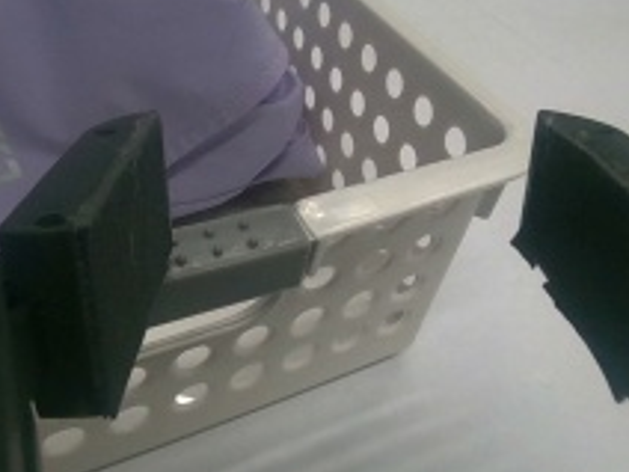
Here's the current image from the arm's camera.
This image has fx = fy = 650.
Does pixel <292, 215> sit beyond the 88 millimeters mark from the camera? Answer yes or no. Yes.
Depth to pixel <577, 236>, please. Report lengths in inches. 3.7 inches.
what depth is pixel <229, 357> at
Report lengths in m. 0.154 meters.
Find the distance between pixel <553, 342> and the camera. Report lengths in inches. 8.5 inches.
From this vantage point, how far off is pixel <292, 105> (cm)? 21.1 centimeters.
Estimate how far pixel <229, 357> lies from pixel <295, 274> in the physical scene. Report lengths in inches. 1.7 inches.
